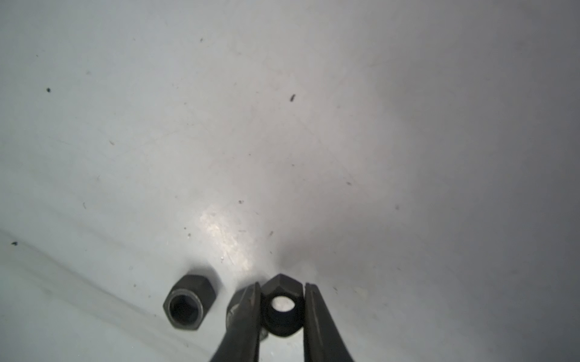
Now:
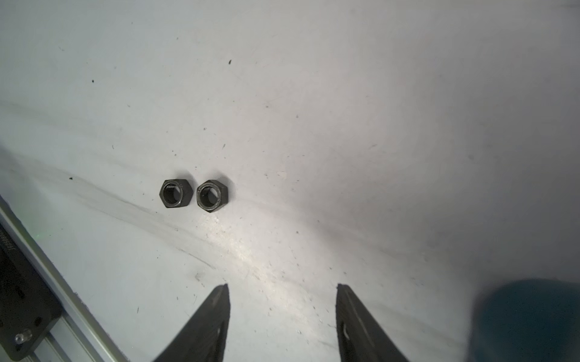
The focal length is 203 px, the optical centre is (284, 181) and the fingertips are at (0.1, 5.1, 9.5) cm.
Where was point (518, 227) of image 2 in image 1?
out of view
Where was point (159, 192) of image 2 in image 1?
[163, 303]
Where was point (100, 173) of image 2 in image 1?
[64, 242]
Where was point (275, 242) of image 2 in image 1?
out of view
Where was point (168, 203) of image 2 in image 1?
[178, 323]
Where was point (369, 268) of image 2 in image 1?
out of view
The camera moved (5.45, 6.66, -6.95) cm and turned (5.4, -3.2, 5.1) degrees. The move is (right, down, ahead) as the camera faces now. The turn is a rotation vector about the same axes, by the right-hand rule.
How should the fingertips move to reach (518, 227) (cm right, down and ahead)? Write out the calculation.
Match in image 1: out of view, so can't triangulate
Depth by eye ~ 14.6 cm
Right of the camera ~ 16.9 cm
Down from the camera ~ 3.1 cm
From the fingertips = (right, down, depth) - fingertips = (16.9, 3.1, 14.6) - (0.1, 5.1, 9.5) = (16.8, -2.0, 5.1) cm
If I closed now, would that point be between the fingertips? no
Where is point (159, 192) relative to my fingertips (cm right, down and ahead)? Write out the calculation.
Match in image 1: (163, 303)
Lens distortion: small
Without the rotation = (163, 303) rotated by (-5.4, 3.2, -5.1) degrees = (183, 337)
Parallax in y = 337 - 192 = 145 px
Pixels from centre = 337 - 181 = 156 px
Depth = (focal length * move down - pixels from centre * move ahead) / parallax = (203 * 6.66 - 156 * (-6.95)) / 145 = (1351.98 - (-1084.2)) / 145 = 2436.18 / 145 = 16.8 cm
Right of the camera = (x - centre x) * depth / focal length = (159 - 284) * 16.8 / 203 = -10.3 cm
Down from the camera = (y - centre y) * depth / focal length = (192 - 181) * 16.8 / 203 = 0.9 cm
From the fingertips = (right, down, depth) - fingertips = (-10.3, 0.9, 16.8) - (0.1, 5.1, 9.5) = (-10.4, -4.2, 7.3) cm
If I closed now, would that point be between the fingertips? no
